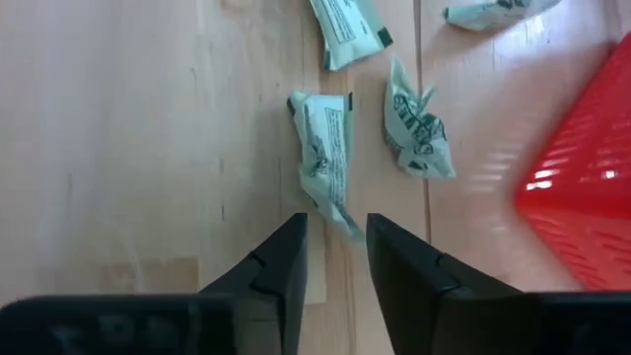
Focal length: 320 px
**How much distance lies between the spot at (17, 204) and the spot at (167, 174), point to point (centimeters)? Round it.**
The distance is about 4 centimeters.

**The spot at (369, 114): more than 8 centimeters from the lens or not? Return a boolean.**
true

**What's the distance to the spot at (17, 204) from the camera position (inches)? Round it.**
It's about 4 inches away.

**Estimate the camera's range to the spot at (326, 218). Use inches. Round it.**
About 4 inches from the camera.

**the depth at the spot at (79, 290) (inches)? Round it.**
Roughly 4 inches from the viewpoint.

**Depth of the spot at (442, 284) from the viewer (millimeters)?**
It's roughly 64 millimeters from the lens.

